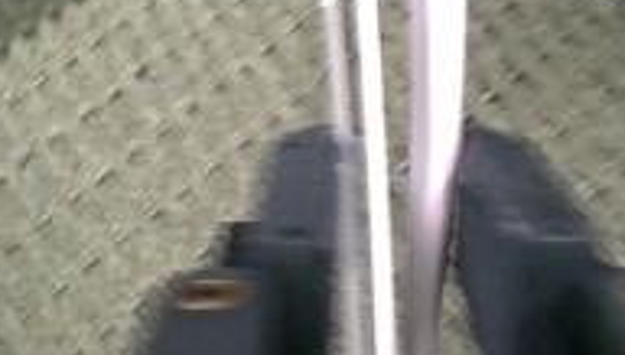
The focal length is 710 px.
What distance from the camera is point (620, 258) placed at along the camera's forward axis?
0.206 meters

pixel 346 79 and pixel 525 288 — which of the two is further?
pixel 346 79

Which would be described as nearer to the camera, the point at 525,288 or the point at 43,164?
the point at 525,288

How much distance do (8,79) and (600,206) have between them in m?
0.226

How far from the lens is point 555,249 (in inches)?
3.06

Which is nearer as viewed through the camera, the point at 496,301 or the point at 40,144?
the point at 496,301

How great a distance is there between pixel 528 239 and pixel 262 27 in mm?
206

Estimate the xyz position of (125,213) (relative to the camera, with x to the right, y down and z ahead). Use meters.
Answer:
(-0.065, 0.013, 0.250)

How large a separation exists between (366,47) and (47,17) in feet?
0.441

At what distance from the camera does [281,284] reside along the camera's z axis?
0.081 metres

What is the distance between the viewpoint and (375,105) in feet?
0.803

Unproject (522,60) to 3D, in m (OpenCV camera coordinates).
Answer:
(0.072, -0.040, 0.240)

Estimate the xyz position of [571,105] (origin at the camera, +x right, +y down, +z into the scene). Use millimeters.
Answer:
(86, -24, 229)

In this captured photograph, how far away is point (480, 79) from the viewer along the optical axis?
0.788 ft

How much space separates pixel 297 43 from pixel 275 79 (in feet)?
0.055

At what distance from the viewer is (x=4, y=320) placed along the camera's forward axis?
24.4 cm

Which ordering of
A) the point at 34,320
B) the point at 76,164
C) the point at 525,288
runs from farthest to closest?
1. the point at 76,164
2. the point at 34,320
3. the point at 525,288

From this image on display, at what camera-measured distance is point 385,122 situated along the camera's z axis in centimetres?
24.1

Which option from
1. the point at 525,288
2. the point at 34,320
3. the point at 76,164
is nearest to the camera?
the point at 525,288

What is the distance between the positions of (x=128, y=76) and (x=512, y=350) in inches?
8.74

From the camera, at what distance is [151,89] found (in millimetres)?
269

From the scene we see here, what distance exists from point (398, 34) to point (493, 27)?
0.033 meters

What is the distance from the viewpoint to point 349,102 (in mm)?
249
